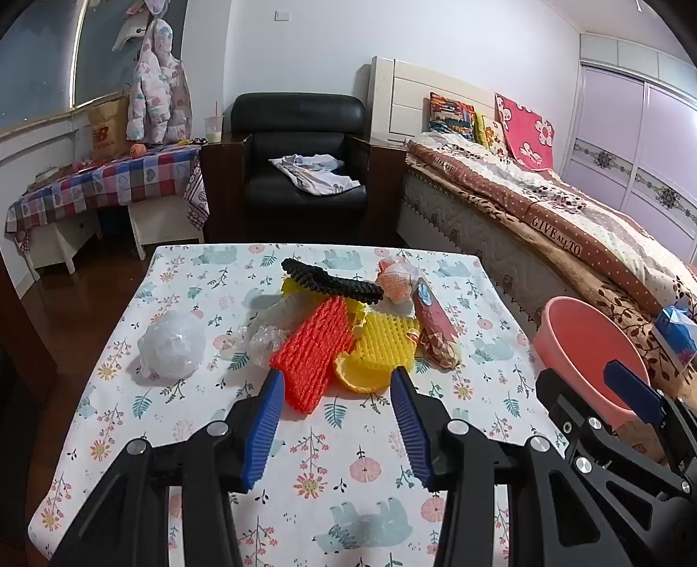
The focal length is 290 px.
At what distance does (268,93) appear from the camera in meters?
1.417

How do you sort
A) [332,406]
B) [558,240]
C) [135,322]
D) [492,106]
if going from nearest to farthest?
[332,406] < [135,322] < [558,240] < [492,106]

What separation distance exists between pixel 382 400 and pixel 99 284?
147.3 centimetres

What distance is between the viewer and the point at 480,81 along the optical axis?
5.273 feet

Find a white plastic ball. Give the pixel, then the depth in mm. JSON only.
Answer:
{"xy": [172, 343], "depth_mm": 197}

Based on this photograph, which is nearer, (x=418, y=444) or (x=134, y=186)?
(x=418, y=444)

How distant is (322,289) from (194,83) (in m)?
1.753

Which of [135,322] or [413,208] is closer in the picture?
[135,322]

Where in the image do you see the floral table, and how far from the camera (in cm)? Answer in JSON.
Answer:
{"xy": [341, 452], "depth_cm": 18.7}

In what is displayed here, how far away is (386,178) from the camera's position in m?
1.252

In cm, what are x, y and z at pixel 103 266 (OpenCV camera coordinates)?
(-132.3, -12.0, 112.1)

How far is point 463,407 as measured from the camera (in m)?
0.230

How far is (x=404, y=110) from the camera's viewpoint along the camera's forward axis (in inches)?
62.98

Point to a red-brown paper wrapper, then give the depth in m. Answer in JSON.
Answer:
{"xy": [436, 327], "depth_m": 0.273}

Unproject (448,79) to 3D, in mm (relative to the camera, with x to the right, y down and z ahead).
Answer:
(702, -1435, 1527)

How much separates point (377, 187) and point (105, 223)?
1.714 meters

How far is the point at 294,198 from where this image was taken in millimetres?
1156

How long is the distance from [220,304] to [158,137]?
4.958 ft

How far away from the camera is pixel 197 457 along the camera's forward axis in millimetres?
57

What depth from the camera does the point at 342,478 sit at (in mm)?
169
